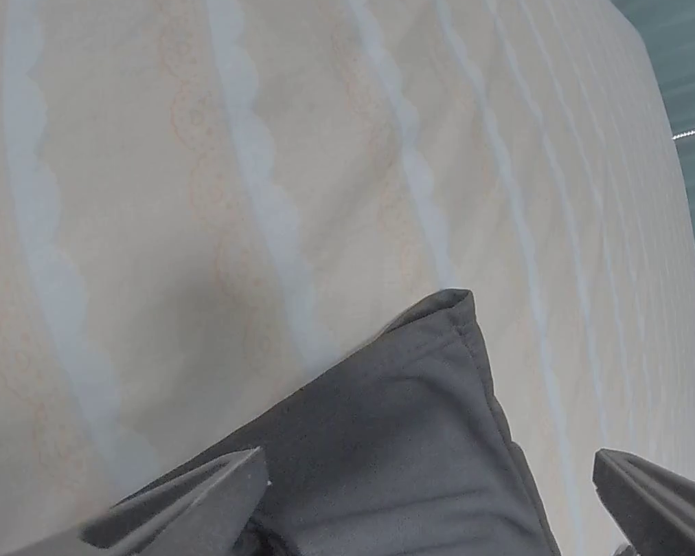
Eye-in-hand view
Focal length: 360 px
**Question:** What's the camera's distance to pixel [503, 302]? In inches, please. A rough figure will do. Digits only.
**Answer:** 8

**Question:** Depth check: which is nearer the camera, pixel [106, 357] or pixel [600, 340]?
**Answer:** pixel [106, 357]

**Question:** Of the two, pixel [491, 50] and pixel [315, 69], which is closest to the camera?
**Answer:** pixel [315, 69]

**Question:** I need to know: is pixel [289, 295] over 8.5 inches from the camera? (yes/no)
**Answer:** No

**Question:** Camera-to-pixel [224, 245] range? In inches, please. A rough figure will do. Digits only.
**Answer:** 5

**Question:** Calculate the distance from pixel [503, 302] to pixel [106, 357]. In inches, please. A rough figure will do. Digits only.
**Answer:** 8

